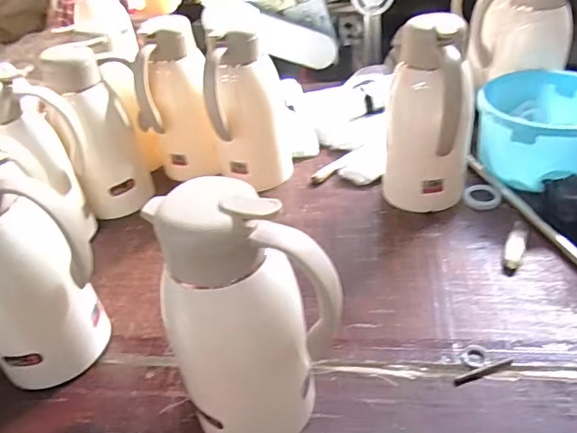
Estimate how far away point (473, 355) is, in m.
0.568
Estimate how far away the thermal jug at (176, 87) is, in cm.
85.9
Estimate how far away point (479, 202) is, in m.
0.787
